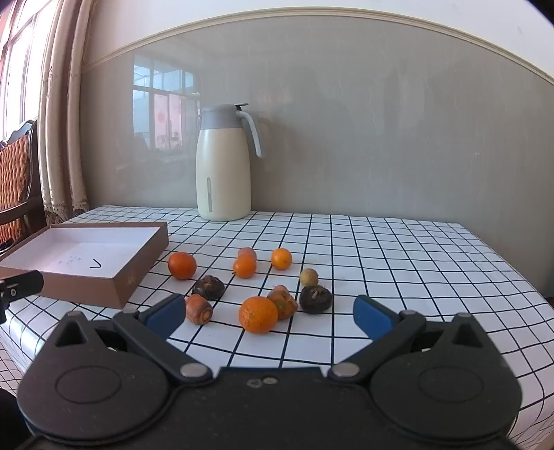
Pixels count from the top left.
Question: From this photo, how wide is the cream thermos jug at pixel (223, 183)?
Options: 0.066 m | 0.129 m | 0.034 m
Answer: 0.129 m

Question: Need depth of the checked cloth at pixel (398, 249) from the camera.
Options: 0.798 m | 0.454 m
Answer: 0.454 m

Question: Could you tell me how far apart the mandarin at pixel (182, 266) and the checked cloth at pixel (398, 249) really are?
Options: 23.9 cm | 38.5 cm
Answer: 38.5 cm

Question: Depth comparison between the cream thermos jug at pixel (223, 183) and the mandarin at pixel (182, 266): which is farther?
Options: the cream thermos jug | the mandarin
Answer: the cream thermos jug

